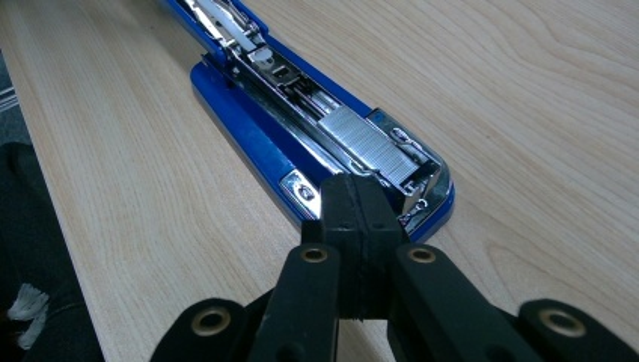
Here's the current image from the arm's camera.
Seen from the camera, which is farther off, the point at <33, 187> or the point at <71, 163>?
point at <33, 187>

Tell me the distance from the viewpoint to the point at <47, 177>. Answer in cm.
14.9

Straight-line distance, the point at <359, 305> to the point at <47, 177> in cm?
15.4

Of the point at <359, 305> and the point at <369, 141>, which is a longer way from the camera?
point at <369, 141>

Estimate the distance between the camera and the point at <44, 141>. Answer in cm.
15.9

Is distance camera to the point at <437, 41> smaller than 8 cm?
no

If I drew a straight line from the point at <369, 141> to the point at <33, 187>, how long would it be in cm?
24.4

